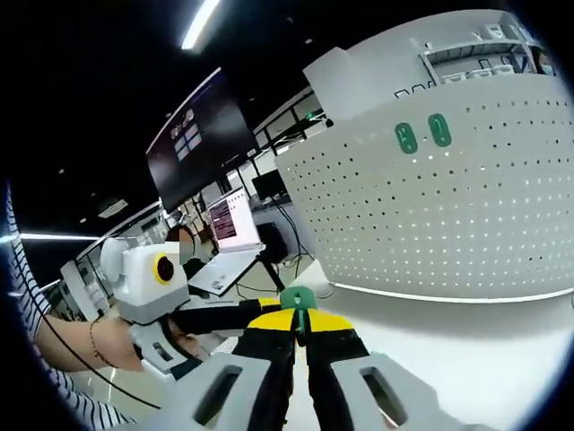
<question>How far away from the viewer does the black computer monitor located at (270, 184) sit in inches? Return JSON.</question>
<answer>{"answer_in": 113.1}</answer>
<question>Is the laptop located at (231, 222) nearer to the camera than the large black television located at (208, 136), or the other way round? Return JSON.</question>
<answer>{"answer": "large black television"}</answer>
